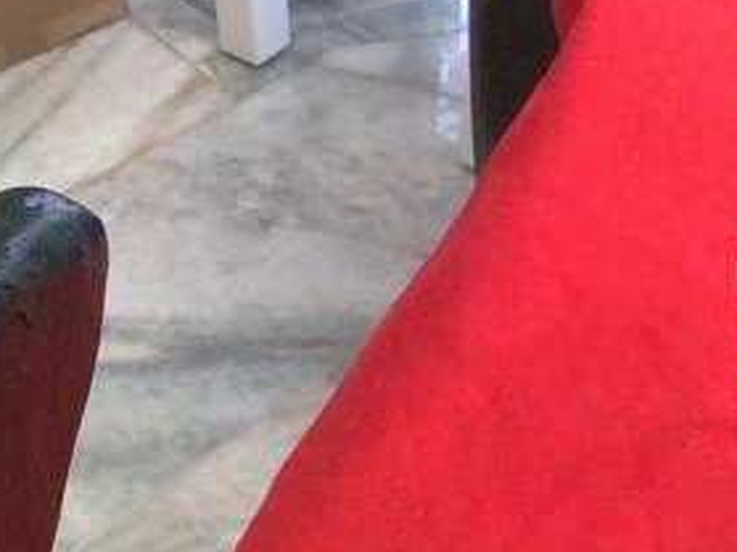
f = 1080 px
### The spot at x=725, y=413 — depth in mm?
251 millimeters

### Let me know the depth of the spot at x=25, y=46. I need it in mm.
1009 millimeters

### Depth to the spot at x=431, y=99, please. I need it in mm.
982 millimeters

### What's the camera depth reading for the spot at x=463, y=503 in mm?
291 millimeters

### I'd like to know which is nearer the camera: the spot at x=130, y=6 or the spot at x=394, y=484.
the spot at x=394, y=484

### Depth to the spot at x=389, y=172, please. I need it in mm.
914 millimeters

